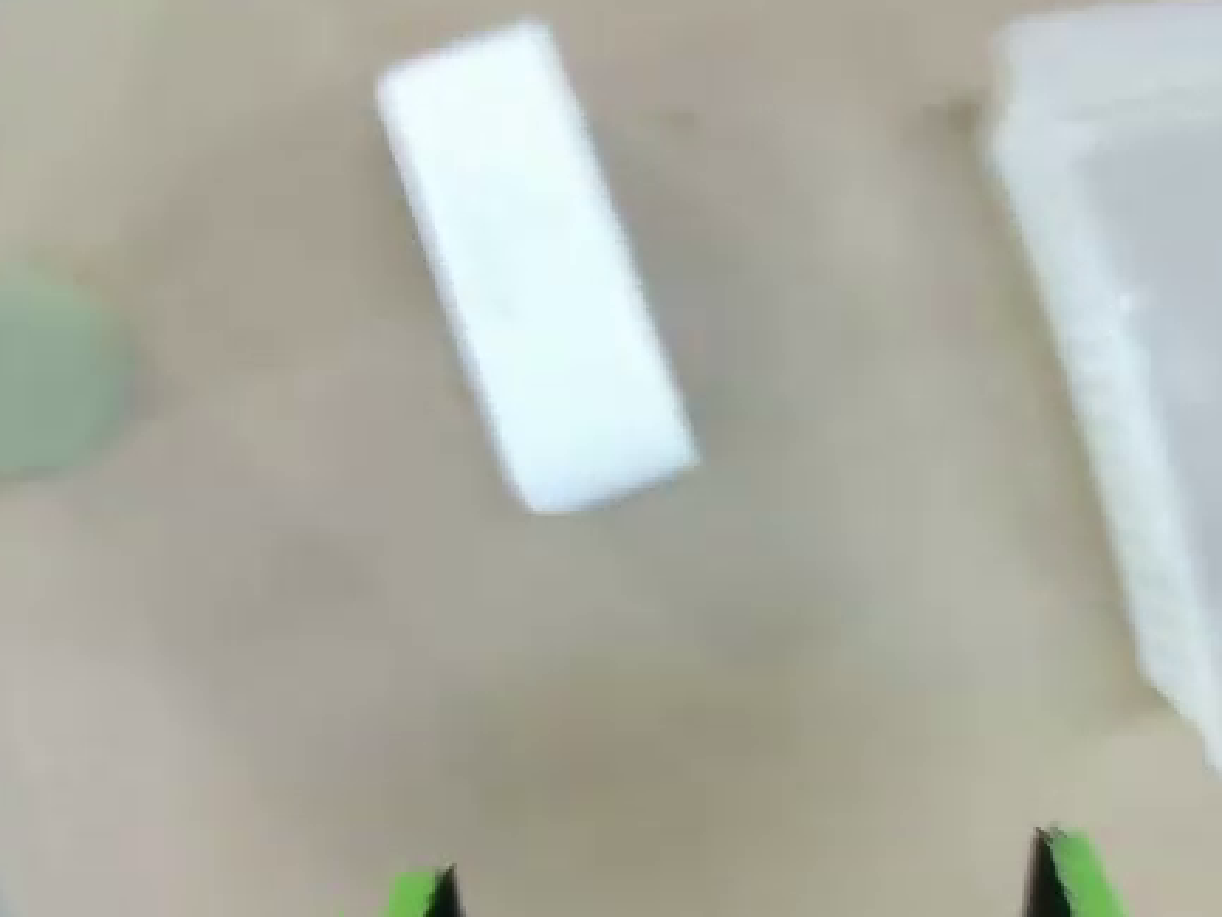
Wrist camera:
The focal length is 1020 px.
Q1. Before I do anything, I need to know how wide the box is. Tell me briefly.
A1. Just about 0.051 m.

